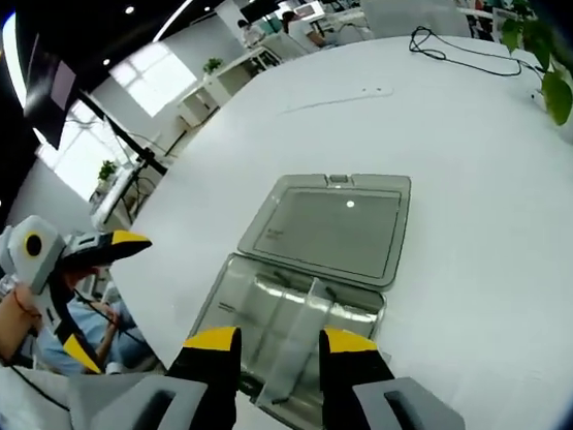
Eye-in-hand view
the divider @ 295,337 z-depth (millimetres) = 142
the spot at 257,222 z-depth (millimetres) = 248
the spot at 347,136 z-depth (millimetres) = 318
